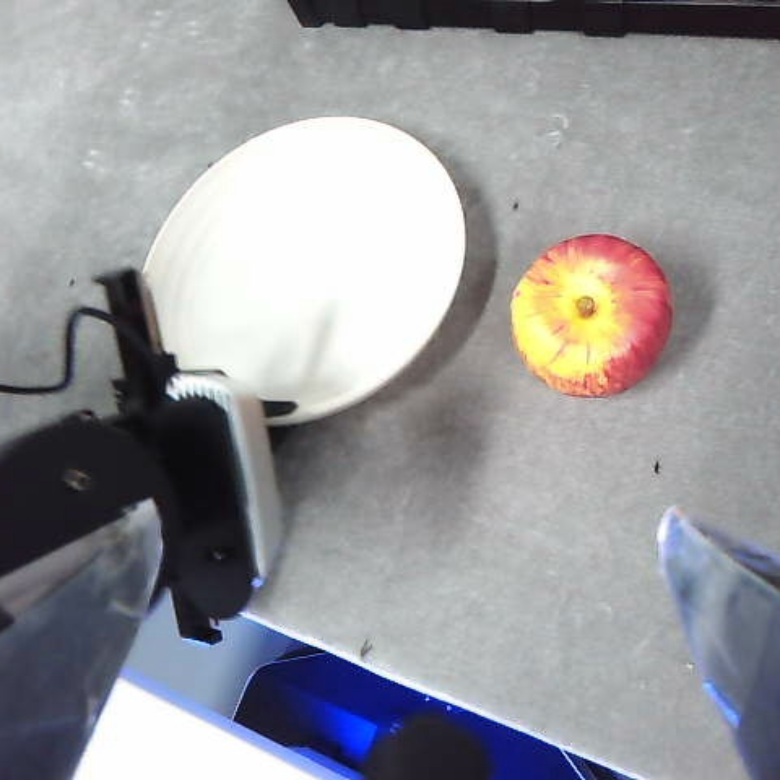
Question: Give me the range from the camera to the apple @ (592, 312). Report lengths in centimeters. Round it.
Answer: Roughly 31 cm.

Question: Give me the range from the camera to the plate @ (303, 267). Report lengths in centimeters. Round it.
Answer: Roughly 44 cm.

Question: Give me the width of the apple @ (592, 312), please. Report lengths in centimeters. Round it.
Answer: Roughly 7 cm.

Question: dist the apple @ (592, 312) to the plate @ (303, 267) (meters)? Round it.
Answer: Roughly 0.20 m.

